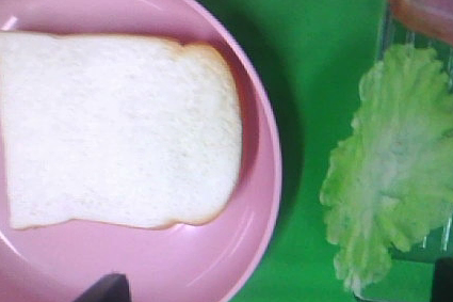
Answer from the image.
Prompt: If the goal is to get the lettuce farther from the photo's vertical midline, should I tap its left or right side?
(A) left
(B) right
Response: A

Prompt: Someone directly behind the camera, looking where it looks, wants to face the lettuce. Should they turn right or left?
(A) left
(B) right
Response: B

